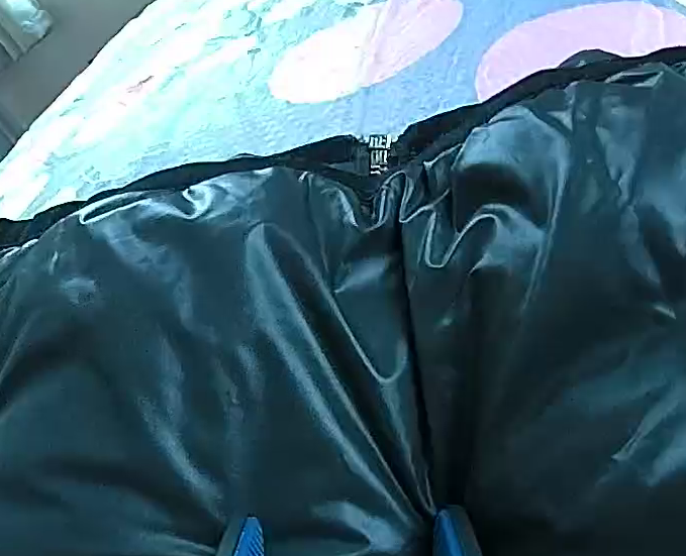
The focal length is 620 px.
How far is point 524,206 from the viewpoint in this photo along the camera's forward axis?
14.8 cm

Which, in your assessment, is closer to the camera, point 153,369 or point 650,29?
point 153,369

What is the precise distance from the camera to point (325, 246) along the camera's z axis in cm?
16.4

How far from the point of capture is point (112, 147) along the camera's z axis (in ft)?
1.568

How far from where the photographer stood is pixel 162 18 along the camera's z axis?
906 millimetres

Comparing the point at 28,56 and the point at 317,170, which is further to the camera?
the point at 28,56

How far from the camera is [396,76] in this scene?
328mm

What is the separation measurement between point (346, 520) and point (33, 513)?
0.075 m

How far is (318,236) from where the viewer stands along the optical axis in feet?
0.546

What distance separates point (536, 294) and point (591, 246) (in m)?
0.018

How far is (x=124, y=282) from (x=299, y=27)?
0.385 m

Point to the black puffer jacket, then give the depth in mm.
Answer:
[656,333], 116 mm

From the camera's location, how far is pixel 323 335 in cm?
14.1

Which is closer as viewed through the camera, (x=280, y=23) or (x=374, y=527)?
(x=374, y=527)

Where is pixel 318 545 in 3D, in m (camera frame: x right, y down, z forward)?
(-0.005, 0.053, 0.116)

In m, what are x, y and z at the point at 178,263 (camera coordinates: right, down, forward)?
(-0.043, -0.004, 0.158)

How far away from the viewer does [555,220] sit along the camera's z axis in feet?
0.455

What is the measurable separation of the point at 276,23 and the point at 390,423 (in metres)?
0.479
